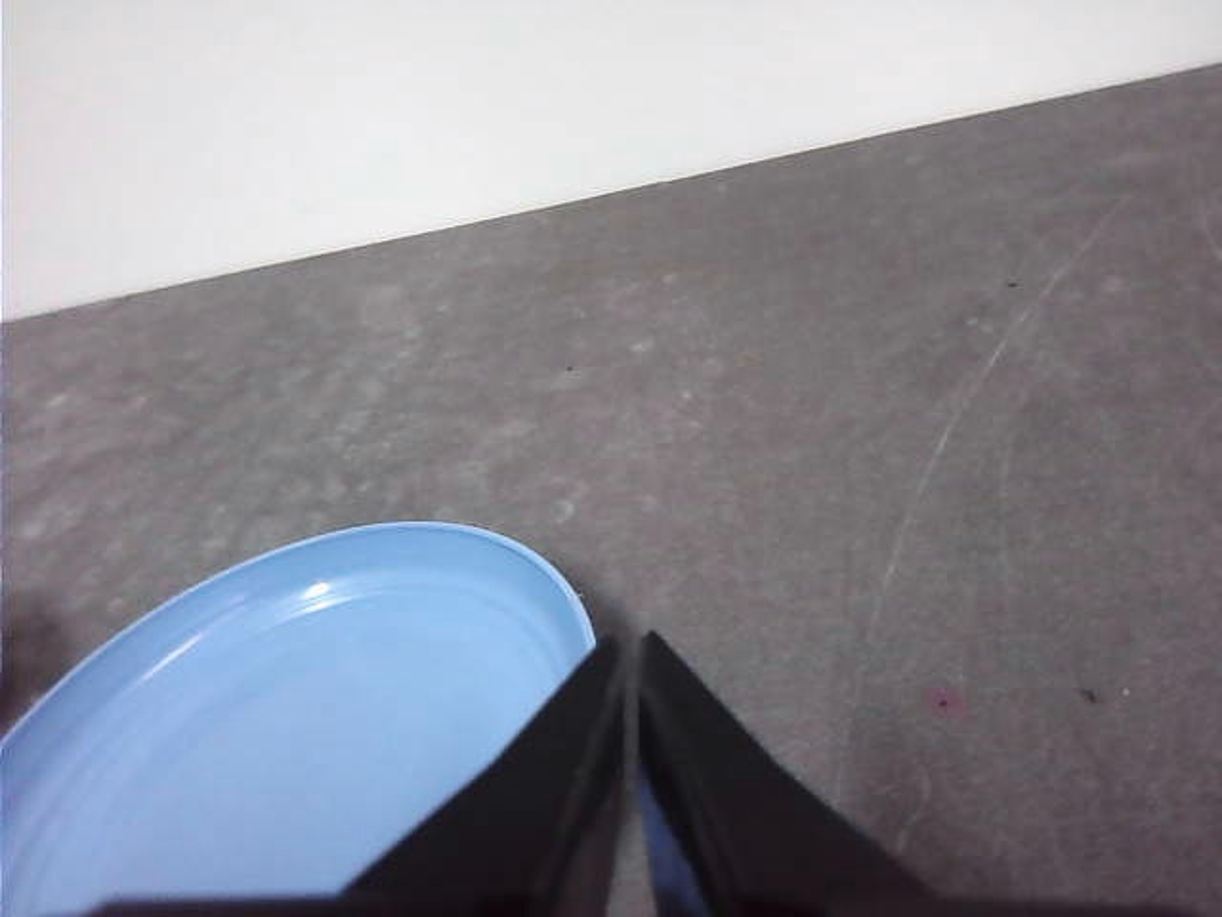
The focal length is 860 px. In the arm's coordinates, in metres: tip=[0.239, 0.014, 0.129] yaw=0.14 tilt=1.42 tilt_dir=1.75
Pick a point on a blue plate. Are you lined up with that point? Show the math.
Blue plate: pixel (289, 726)
Going straight down, the gripper lands: below the picture
Gap right in the picture ≈ -0.146 m
Gap up in the picture ≈ 0.112 m
Picture right, in the arm's axes = (cos(yaw), sin(yaw)) = (cos(0.14), sin(0.14)) = (0.990, 0.140)
Picture up, in the arm's axes = (-sin(yaw), cos(yaw)) = (-0.140, 0.990)
Move = gap right × picture right + gap up × picture up = -0.146 × (0.990, 0.140) + 0.112 × (-0.140, 0.990) = (-0.160, 0.090) m
Target = tip + move = (0.239, 0.014) + (-0.160, 0.090) = (0.079, 0.104) m
Distance to move = √((-0.160)² + 0.090²) = 0.184 m
Lined up (within 0.02 m)? 0.184 ≥ 0.02, so no
